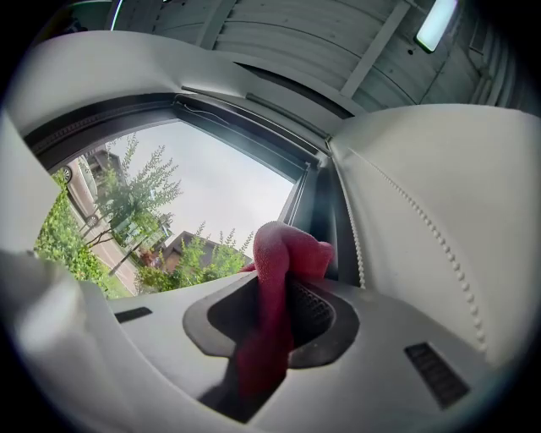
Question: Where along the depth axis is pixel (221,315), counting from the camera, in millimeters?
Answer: Roughly 56 mm.

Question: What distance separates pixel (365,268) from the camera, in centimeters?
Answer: 10.5 cm or so.

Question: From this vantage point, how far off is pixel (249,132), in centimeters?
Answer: 37.6 cm, roughly.

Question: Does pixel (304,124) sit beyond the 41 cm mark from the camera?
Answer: yes

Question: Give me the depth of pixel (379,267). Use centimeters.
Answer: I'd estimate 9.3 cm.

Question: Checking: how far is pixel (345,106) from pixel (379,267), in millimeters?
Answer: Approximately 1190 mm.

